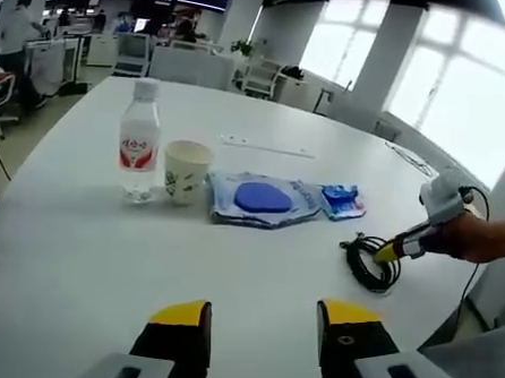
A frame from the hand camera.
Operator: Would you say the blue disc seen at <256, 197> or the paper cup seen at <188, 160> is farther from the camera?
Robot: The blue disc.
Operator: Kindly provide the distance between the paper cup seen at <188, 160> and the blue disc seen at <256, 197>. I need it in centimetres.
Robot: About 13.7 centimetres.
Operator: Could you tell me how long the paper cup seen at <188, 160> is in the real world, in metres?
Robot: About 0.097 metres.
